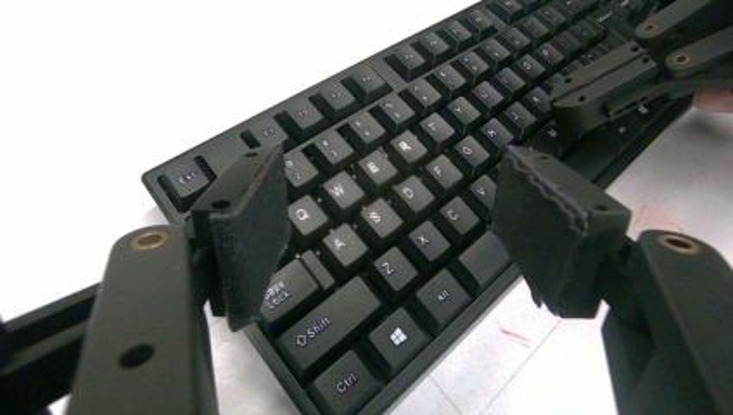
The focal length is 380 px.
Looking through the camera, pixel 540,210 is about 89 mm away.
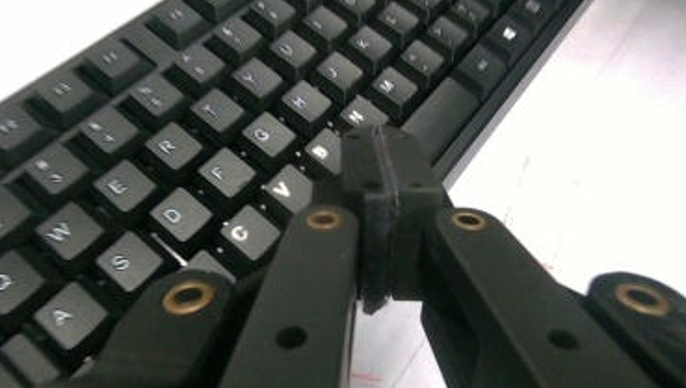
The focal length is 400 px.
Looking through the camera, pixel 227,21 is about 155 mm away.
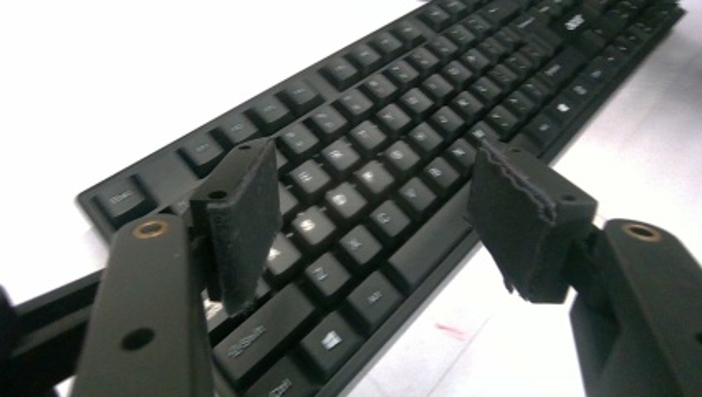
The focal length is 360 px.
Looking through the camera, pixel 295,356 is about 132 mm away.
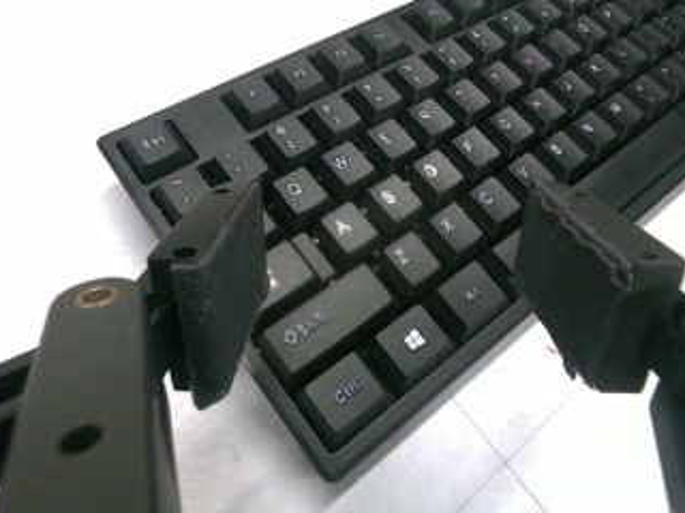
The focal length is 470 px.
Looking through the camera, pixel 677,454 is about 63 mm away.
